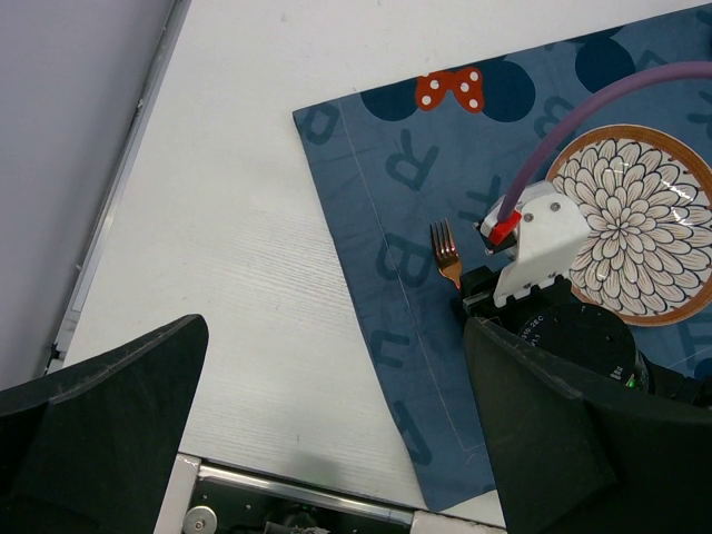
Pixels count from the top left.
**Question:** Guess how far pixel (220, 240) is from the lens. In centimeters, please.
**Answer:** 42.5 cm

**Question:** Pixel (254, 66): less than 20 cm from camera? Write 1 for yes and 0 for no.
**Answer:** 0

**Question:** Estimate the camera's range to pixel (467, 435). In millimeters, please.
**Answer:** 413 mm

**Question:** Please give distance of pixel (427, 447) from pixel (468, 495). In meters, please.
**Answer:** 0.059 m

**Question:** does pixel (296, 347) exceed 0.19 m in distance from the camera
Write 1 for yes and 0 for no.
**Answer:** 1

